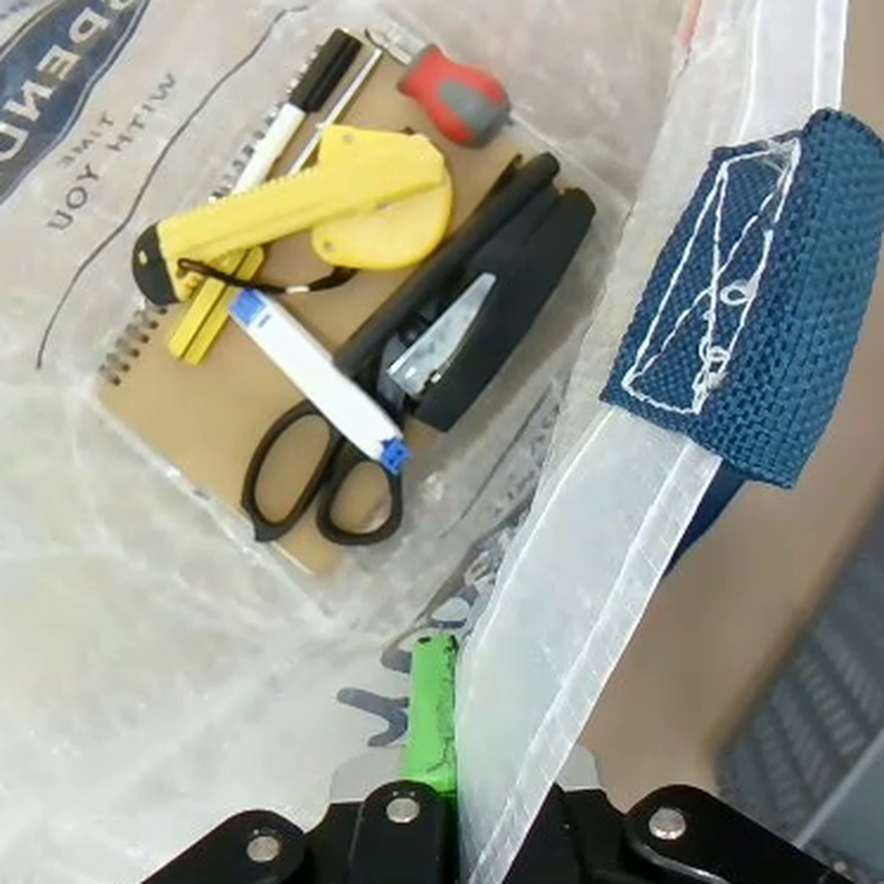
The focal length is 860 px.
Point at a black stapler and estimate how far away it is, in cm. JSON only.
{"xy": [475, 304], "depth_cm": 24.1}
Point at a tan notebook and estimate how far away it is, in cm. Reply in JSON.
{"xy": [214, 387], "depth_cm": 28.2}
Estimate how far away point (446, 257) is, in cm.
23.9
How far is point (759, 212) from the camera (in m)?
0.083
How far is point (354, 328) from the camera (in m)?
0.267
